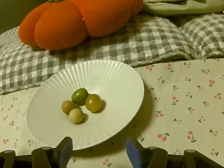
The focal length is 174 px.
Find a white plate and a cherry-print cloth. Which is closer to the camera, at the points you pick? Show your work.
White plate: at (106, 78), depth ≈ 33.3 cm
Cherry-print cloth: at (203, 105), depth ≈ 24.9 cm
Compare the depths: 24.9 < 33.3
Closer to the camera: cherry-print cloth
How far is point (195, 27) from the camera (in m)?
0.385
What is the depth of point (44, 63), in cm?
40.3
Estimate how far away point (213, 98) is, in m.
0.251
